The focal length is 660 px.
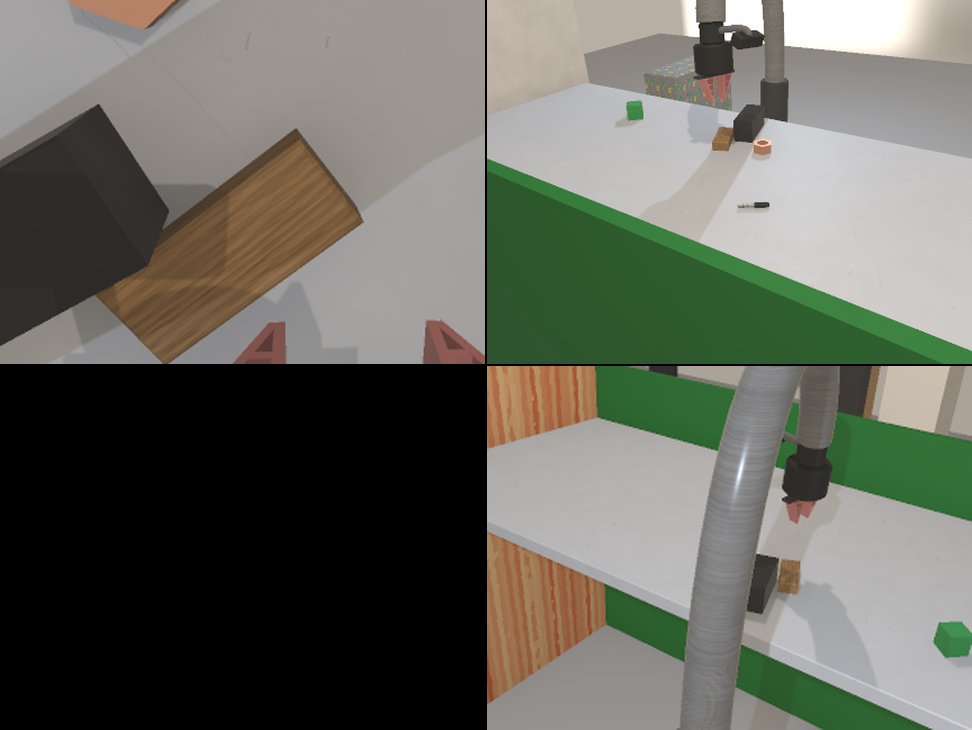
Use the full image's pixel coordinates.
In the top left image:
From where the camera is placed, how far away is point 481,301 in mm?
258

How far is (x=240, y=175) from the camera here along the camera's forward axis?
236 millimetres

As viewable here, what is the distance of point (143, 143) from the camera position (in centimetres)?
24.3

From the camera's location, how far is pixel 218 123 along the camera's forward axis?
0.790 ft

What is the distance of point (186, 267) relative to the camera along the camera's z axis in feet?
0.765

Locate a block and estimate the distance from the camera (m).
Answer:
(233, 247), 0.231 m

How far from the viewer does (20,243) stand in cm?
19.8

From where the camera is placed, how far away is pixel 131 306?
23.8 cm
